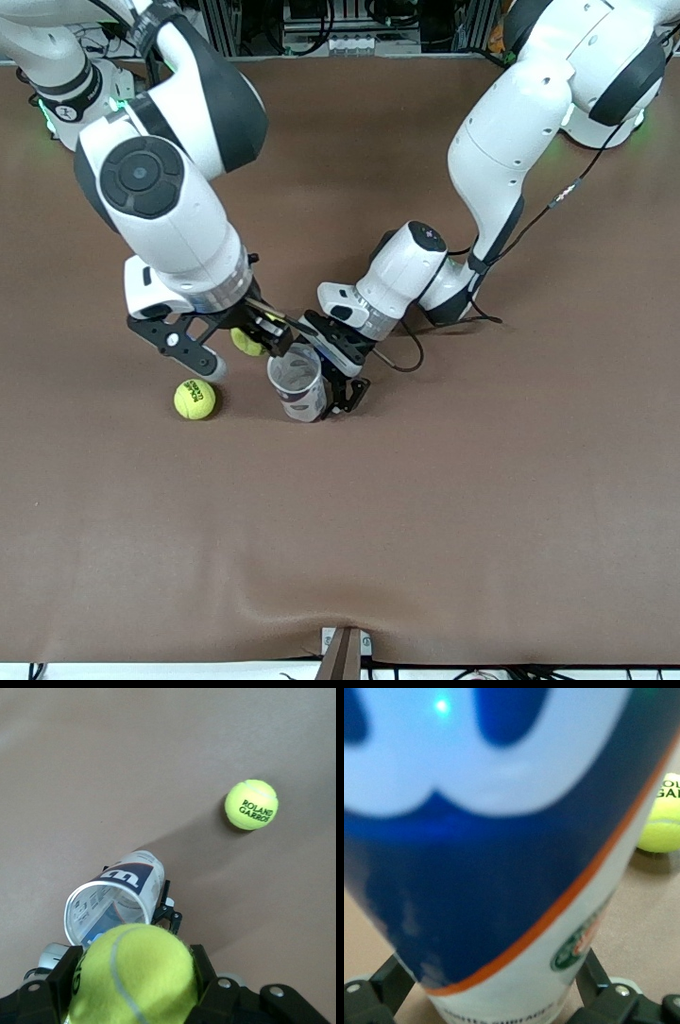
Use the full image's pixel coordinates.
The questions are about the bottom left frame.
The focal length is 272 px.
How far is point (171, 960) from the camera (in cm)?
11.2
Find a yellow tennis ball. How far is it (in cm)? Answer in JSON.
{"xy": [134, 975], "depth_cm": 10.4}
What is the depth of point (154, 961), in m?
0.109
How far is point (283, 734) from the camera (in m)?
0.384
